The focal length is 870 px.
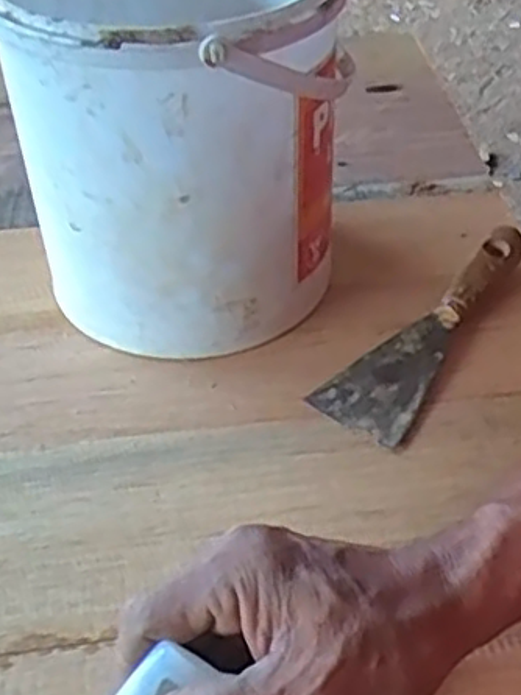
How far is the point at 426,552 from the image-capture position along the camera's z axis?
333 mm

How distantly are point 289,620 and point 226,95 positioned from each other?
23.0cm

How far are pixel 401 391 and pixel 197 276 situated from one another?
0.127 metres

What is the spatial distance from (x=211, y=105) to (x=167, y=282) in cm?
10.3

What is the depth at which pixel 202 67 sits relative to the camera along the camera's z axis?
38.1 centimetres

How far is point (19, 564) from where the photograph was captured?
16.20 inches

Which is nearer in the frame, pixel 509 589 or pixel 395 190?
pixel 509 589

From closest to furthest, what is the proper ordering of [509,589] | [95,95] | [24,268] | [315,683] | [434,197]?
[315,683] → [509,589] → [95,95] → [24,268] → [434,197]

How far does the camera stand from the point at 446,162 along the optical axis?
0.651 meters

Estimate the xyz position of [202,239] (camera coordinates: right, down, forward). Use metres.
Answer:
(-0.030, -0.055, 0.448)

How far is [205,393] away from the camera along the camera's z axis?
1.580 ft

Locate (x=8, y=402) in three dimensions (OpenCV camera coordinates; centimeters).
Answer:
(-13.6, 3.0, 48.3)

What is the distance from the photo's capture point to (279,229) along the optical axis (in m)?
0.469

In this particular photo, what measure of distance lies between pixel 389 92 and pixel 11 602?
1.737 feet

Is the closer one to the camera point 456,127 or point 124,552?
point 124,552

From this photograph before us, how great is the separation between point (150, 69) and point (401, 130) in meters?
0.364

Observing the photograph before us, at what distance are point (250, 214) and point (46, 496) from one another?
0.174m

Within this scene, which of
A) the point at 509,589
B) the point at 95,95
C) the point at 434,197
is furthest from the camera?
the point at 434,197

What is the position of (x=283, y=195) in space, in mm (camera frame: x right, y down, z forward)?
(12, -80, 456)

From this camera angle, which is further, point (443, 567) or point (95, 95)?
point (95, 95)

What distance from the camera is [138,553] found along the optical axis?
41.4cm

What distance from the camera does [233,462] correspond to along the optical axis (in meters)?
0.448

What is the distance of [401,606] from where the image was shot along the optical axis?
0.307 meters
